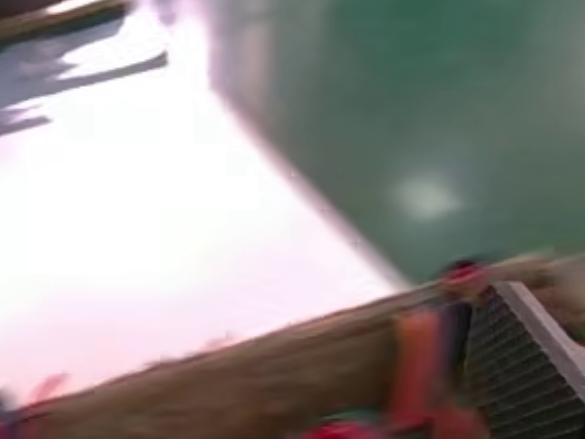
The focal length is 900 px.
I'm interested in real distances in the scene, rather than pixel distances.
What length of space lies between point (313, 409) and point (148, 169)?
0.610 metres

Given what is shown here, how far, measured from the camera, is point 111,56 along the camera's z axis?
1.807m

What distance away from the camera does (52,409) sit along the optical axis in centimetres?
36.6

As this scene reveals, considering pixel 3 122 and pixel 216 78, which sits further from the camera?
pixel 216 78

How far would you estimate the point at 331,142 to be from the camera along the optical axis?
2.209 meters

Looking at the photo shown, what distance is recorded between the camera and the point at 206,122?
41.76 inches

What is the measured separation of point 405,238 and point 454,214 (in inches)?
5.29

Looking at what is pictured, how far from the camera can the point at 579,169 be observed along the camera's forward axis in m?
2.102

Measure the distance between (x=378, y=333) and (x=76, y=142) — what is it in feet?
2.281

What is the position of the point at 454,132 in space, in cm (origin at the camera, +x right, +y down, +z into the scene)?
(36.8, -20.4, 223.5)

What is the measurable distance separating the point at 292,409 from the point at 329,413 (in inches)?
0.75

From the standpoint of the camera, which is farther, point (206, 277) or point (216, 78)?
point (216, 78)

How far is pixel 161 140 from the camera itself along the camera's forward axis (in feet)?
3.387

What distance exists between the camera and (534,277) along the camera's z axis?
43.8 cm

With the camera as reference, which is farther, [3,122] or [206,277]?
[3,122]

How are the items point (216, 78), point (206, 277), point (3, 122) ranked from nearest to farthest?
point (206, 277) → point (3, 122) → point (216, 78)

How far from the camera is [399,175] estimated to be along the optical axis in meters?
2.100

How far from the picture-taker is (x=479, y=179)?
2083mm

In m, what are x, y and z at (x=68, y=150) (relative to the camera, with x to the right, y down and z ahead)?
(-0.261, -0.081, 1.021)

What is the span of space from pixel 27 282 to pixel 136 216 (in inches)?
5.50

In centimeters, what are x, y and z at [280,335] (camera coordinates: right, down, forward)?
(-0.7, 5.2, 40.4)

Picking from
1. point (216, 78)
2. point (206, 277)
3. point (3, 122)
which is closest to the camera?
point (206, 277)

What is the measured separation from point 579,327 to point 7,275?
580 mm
